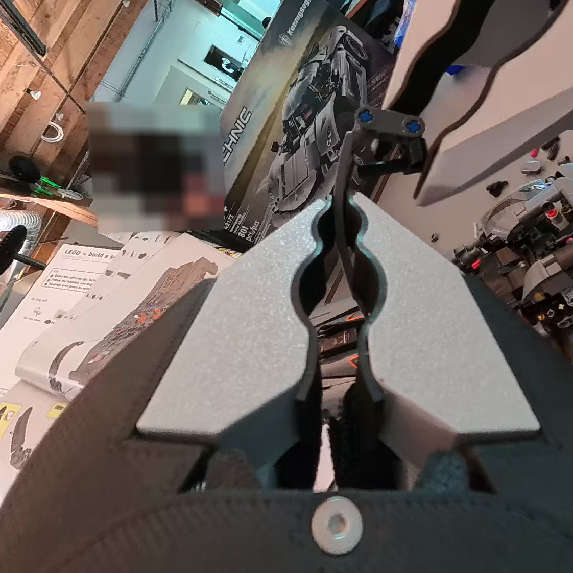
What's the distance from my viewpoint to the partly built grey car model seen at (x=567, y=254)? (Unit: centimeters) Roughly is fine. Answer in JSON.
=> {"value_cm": 23}
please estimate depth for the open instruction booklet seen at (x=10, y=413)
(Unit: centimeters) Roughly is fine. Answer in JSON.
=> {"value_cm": 50}
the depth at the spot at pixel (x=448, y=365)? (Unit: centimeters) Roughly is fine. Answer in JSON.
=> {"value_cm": 7}
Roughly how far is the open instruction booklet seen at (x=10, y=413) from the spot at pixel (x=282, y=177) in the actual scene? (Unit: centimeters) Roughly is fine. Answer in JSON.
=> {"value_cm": 43}
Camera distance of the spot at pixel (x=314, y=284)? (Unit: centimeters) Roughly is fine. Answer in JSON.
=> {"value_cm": 10}
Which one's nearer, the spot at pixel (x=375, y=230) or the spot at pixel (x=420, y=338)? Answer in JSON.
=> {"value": "spot at pixel (x=420, y=338)"}
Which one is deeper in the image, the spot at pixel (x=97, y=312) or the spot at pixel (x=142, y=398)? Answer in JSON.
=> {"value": "spot at pixel (x=97, y=312)"}
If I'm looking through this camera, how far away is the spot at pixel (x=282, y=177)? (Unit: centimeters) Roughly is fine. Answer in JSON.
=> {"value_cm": 61}
